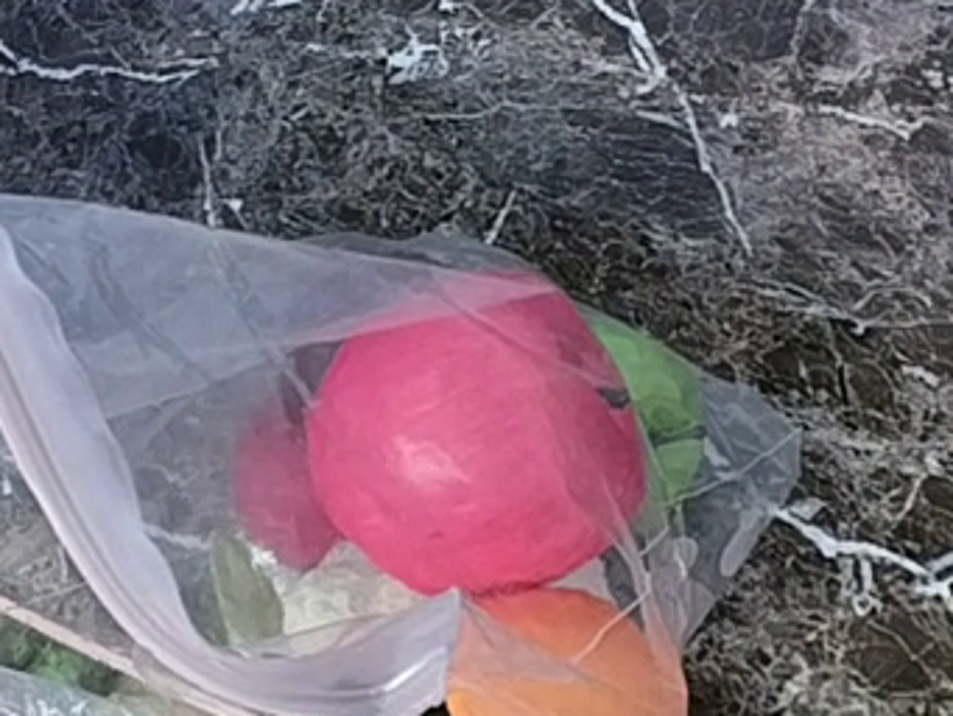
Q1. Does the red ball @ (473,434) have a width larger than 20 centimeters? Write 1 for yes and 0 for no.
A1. 0

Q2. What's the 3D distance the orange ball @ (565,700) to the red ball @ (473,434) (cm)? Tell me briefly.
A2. That's roughly 5.8 centimeters.

